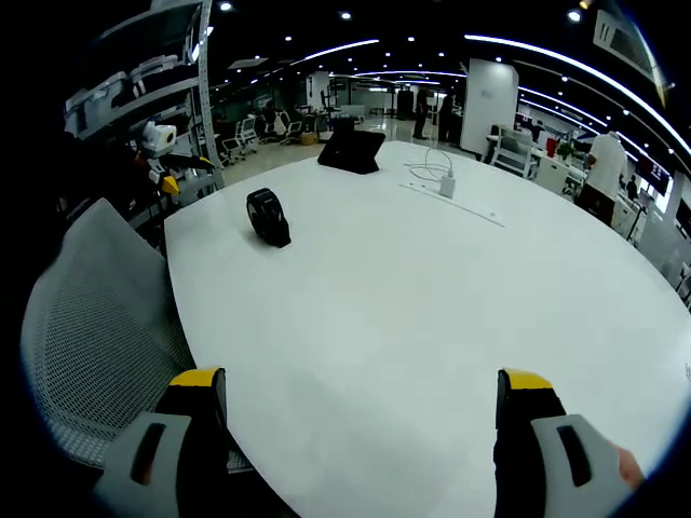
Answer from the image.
* **the spot at (x=219, y=323) camera depth (cm):** 26
* **3D distance between the spot at (x=379, y=107) and the spot at (x=490, y=95) (cm):** 316
* **camera range to the spot at (x=211, y=136) (cm):** 84
* **the spot at (x=490, y=95) distance from viewpoint (cm):** 359
* **3D dist the spot at (x=167, y=236) to the spot at (x=219, y=323) (cm):** 37
* **the spot at (x=434, y=135) camera depth (cm):** 517
* **lens-to-spot at (x=167, y=236) distance (cm):** 43
* **depth of the spot at (x=493, y=128) (cm):** 401
